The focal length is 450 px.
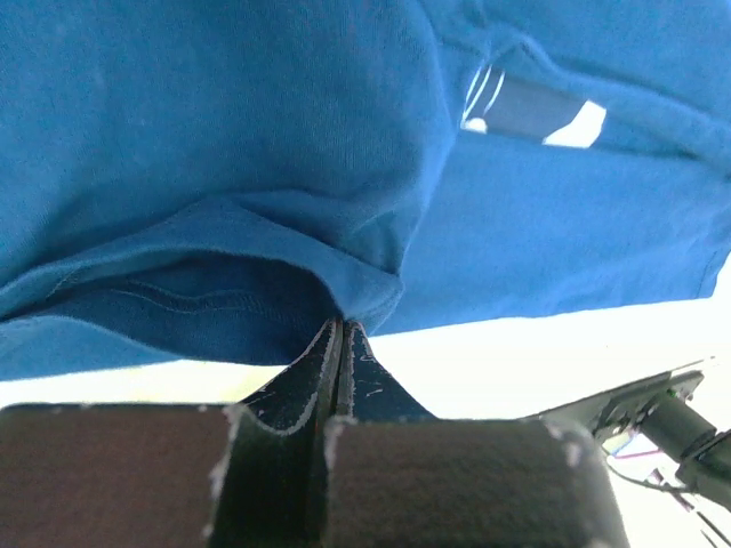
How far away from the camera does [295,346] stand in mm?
166

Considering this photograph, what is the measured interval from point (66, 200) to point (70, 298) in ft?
0.105

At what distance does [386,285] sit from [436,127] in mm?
63

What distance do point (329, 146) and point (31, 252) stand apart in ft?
0.336

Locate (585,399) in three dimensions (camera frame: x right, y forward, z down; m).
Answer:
(0.226, 0.452, 0.124)

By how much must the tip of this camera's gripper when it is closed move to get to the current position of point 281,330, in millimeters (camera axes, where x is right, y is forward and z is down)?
(-25, 16, 2)

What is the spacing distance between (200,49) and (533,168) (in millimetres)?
168

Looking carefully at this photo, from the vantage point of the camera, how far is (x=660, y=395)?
534mm

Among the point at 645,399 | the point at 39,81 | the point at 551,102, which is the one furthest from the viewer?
the point at 645,399

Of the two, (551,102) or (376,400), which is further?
(551,102)

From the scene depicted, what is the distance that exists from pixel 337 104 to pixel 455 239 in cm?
10.5

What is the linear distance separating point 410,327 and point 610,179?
14.8 cm

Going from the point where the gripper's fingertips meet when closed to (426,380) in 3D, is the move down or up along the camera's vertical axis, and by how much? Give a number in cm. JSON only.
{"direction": "down", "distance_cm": 5.3}

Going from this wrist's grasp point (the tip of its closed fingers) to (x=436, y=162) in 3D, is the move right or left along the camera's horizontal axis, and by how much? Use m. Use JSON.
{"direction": "right", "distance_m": 0.035}

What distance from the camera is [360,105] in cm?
15.7

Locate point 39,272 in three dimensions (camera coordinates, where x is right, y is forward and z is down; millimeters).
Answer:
(-96, 131, -1)

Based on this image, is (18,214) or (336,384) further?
(18,214)

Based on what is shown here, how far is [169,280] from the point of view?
15.7cm

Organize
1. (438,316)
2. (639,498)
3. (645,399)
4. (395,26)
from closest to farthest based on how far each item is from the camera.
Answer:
1. (395,26)
2. (438,316)
3. (645,399)
4. (639,498)

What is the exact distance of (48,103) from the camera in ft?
0.407

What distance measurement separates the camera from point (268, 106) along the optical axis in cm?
15.3

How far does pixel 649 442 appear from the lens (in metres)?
0.632

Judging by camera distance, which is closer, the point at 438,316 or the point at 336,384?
the point at 336,384

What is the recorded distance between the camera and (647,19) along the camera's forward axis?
0.688 feet

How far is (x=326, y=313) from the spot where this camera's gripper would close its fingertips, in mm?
17

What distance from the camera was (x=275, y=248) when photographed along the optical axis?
0.493ft

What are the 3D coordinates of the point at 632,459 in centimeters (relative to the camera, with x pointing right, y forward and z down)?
(39.1, 64.4, 26.6)
